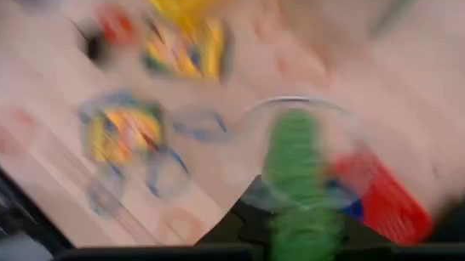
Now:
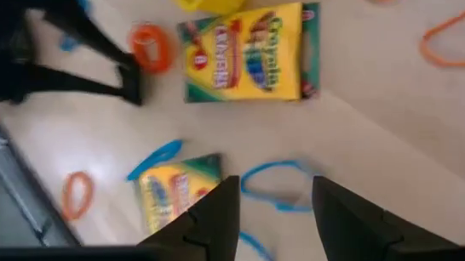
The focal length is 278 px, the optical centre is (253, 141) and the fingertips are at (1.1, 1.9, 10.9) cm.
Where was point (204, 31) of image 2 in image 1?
[165, 31]
